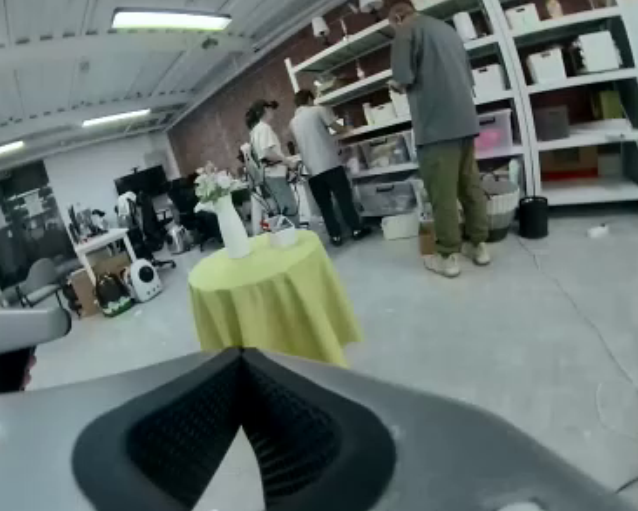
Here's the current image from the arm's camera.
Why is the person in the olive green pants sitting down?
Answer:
They aren't sitting; they're standing.
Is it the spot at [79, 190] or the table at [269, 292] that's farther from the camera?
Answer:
The spot at [79, 190]
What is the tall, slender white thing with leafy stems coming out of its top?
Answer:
It is a white vase holding flowers.
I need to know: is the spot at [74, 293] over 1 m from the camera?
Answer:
Yes
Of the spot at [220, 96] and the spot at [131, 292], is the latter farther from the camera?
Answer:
No
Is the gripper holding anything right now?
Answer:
No, there is nothing visible between its fingers.
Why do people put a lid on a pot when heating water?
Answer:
To trap heat so it boils faster.
